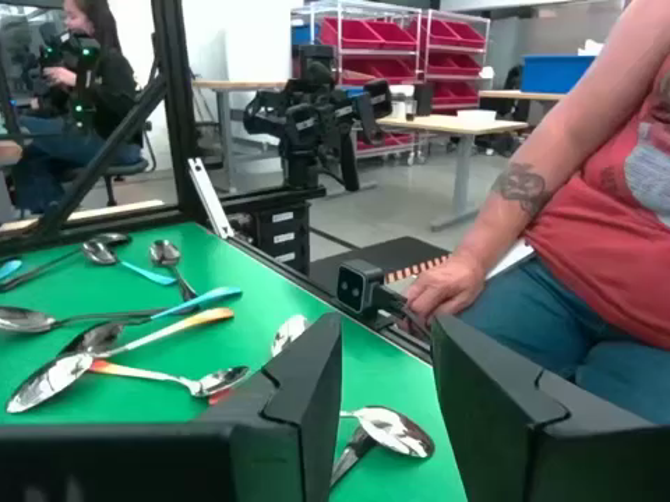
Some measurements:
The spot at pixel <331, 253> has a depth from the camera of 10.4 feet.
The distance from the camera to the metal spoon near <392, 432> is 1.0 feet.
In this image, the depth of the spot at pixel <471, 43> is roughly 17.2 feet.
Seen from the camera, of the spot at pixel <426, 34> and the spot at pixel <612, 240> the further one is the spot at pixel <426, 34>.
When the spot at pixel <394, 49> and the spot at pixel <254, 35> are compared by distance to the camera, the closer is the spot at pixel <254, 35>.
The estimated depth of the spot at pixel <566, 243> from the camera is 1.7 feet.
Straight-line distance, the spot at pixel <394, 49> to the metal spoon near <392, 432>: 16.9 feet.
